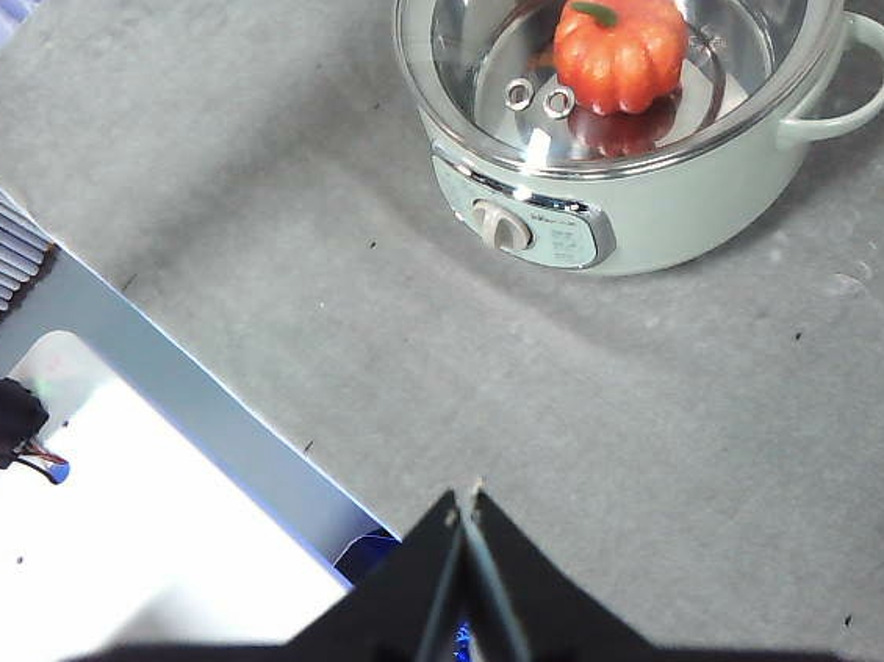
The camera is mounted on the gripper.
**Which way, left or right, should the orange pumpkin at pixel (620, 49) be pushed, as seen from the camera, to bring it to the middle of the picture?**
Left.

**If a robot mixed up left and right and fetched what it thought was the left one of the orange pumpkin and the lid in this image, which would it bring, the orange pumpkin or the lid?**
The orange pumpkin.

